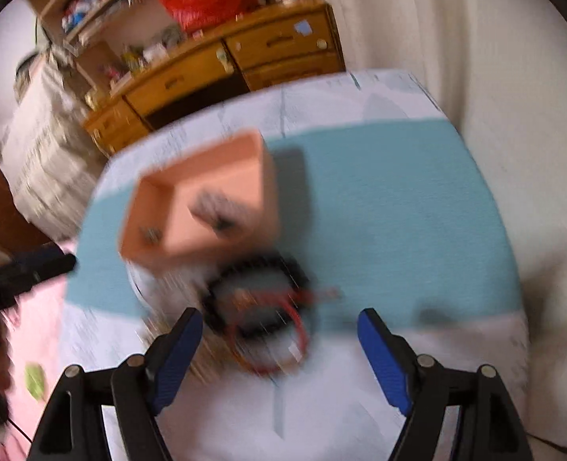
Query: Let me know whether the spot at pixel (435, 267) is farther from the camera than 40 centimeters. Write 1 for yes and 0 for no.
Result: 0
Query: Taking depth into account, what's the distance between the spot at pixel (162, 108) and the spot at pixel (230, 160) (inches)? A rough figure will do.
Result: 33 inches
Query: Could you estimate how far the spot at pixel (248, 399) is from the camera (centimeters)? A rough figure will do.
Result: 16 centimeters
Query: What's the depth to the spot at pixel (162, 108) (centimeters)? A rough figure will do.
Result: 83 centimeters
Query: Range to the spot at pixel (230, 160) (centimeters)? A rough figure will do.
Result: 27 centimeters
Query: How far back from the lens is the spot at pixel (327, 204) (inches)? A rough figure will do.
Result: 9 inches
